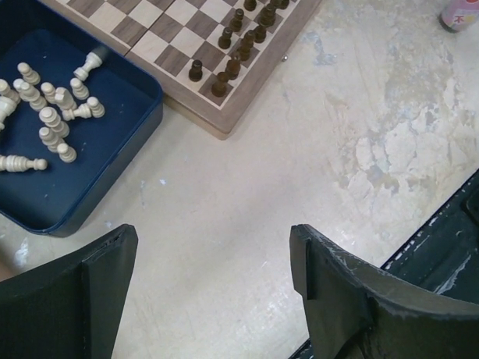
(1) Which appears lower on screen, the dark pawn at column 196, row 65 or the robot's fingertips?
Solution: The robot's fingertips.
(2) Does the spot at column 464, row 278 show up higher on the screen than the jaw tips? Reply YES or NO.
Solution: NO.
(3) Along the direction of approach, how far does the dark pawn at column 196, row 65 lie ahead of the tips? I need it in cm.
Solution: 24.3 cm.
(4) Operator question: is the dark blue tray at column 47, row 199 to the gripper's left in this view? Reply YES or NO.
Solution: YES.
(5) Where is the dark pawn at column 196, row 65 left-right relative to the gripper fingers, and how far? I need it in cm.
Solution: 3.2 cm left.
